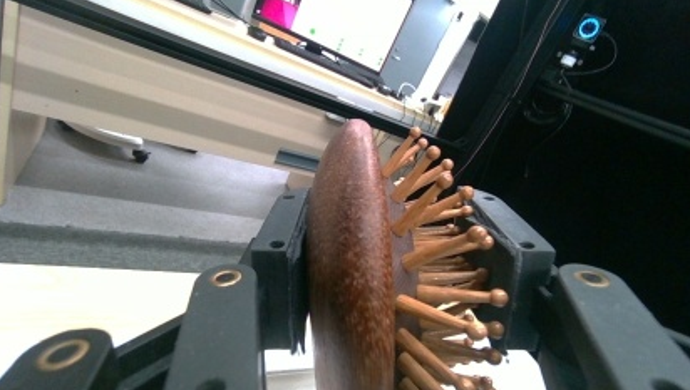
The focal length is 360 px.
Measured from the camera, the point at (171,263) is 47.0 inches away.
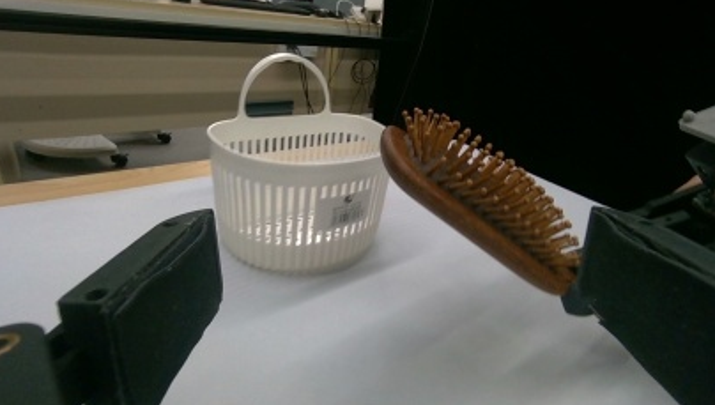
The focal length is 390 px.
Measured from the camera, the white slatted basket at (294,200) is 10.9 inches away.
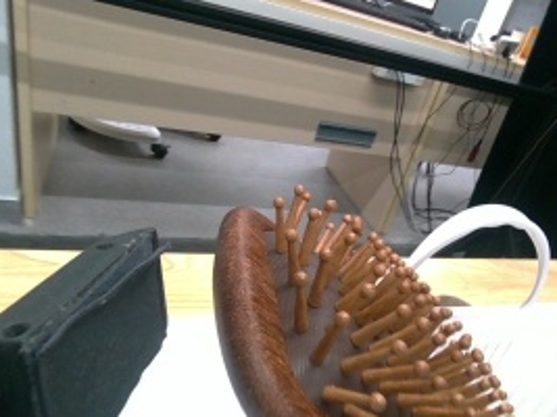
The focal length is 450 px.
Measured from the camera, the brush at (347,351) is 3.8 inches away.
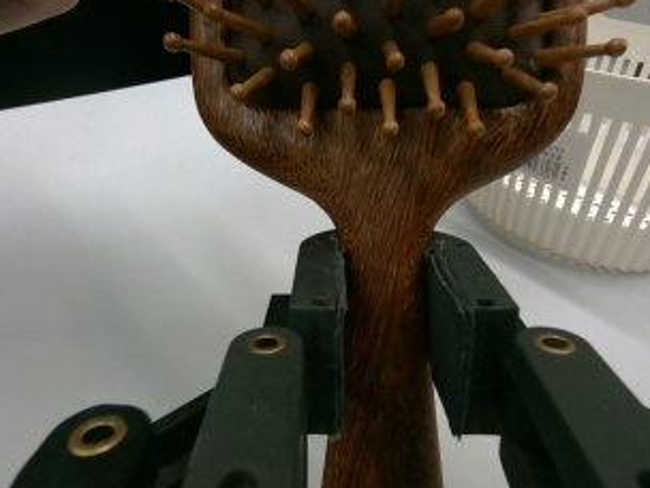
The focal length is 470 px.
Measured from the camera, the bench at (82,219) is 11.3 inches away.
